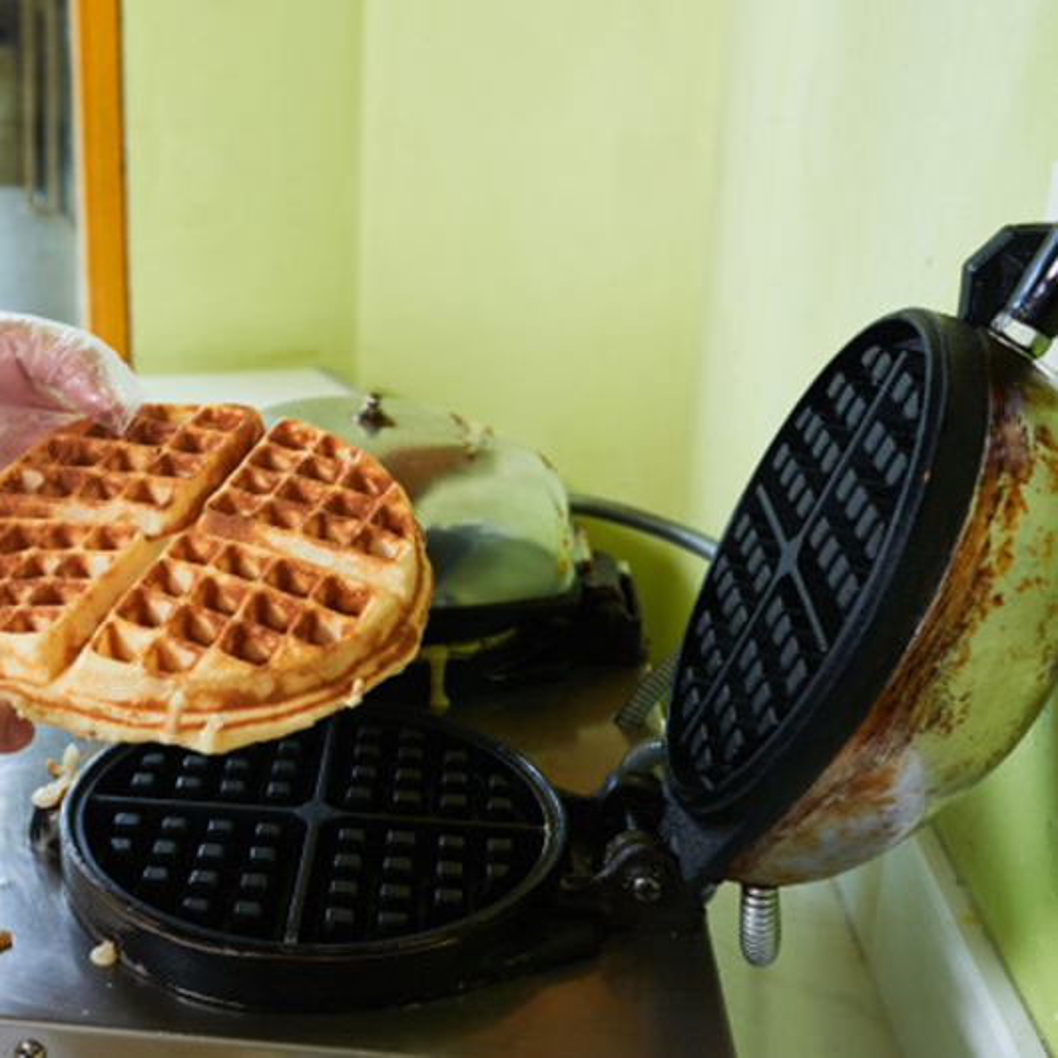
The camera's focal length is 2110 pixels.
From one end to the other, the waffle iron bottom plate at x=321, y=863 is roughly 0.17 meters.
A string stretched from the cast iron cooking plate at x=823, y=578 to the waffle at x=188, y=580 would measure 0.24 meters.
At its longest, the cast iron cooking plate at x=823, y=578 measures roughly 0.19 meters.
